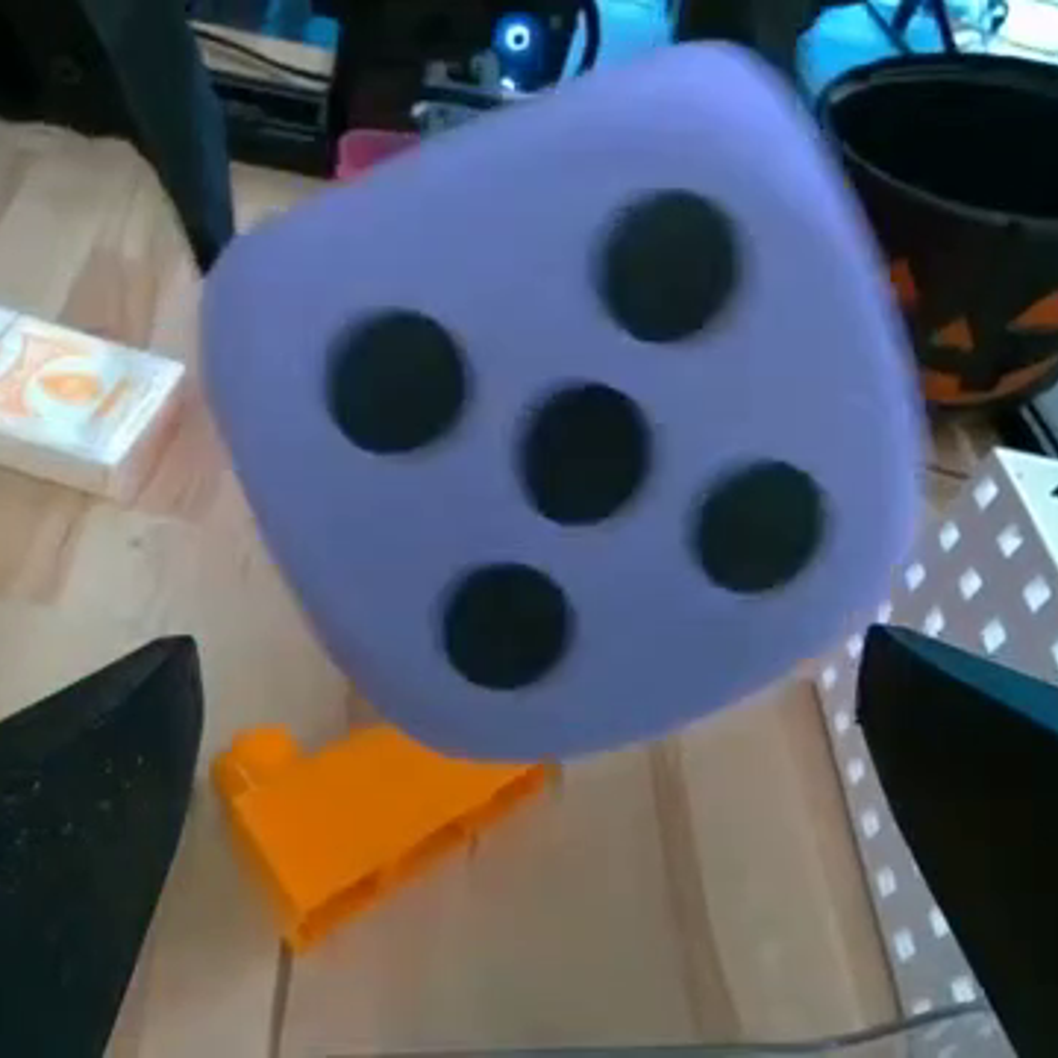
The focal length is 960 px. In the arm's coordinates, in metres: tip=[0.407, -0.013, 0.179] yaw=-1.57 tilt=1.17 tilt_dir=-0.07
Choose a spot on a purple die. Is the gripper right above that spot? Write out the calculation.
Purple die: pixel (556, 412)
Where the gripper would land: (556, 687)
Error right in the image ≈ -0.005 m
Error up in the image ≈ 0.017 m
Image right, in the arm's axes = (cos(yaw), sin(yaw)) = (cos(-1.57), sin(-1.57)) = (0.001, -1.000)
Image up, in the arm's axes = (-sin(yaw), cos(yaw)) = (1.000, 0.001)
Move = error right · image right + error up · image up = -0.005 · (0.001, -1.000) + 0.017 · (1.000, 0.001) = (0.017, 0.005) m
New position = tip + move = (0.407, -0.013) + (0.017, 0.005) = (0.424, -0.008) m
Length of the move = √(0.017² + 0.005²) = 0.018 m
Lined up (within 0.02 m)? 0.018 < 0.02, so yes
